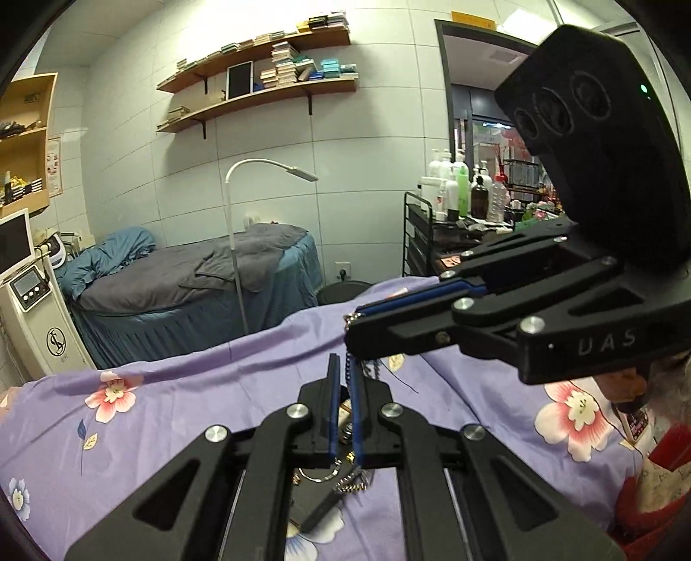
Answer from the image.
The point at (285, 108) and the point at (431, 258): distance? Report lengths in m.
About 1.106 m
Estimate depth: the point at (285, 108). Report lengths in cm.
About 114.6 cm
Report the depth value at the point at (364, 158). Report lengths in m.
About 1.253 m
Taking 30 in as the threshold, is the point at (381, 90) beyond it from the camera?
Yes
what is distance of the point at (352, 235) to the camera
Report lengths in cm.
About 145.4 cm
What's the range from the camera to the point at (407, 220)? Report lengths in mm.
About 1228 mm
